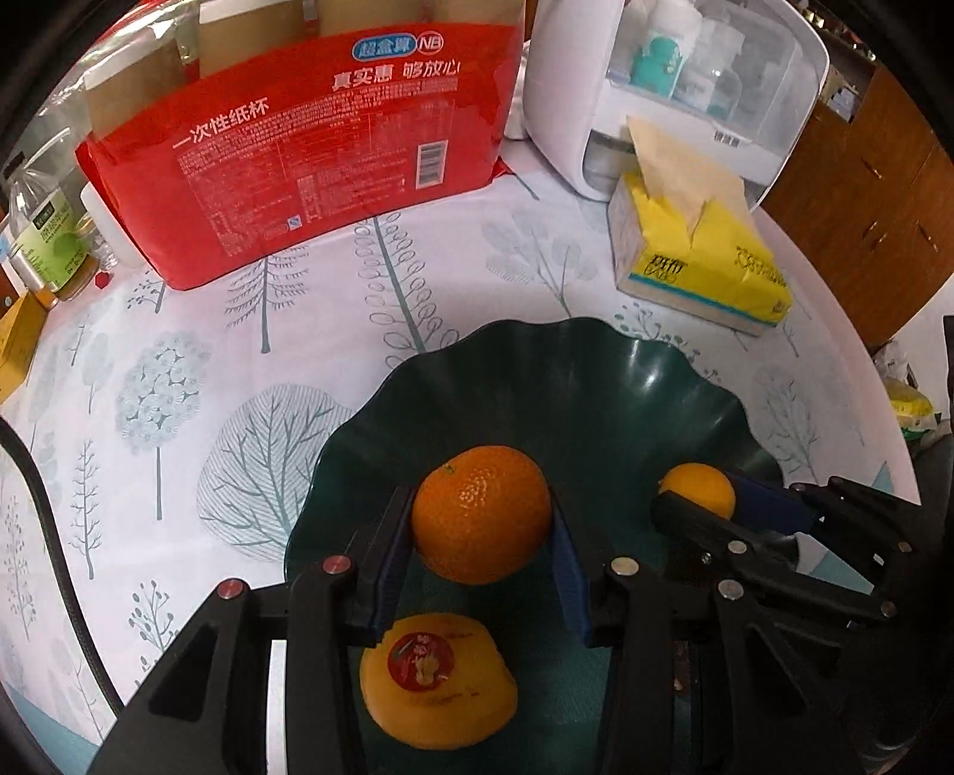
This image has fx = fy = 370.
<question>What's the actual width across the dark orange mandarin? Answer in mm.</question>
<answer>My estimate is 43 mm.</answer>
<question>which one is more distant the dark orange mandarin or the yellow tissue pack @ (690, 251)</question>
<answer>The yellow tissue pack is more distant.</answer>
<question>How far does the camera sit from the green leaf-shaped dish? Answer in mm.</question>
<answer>172 mm from the camera.</answer>
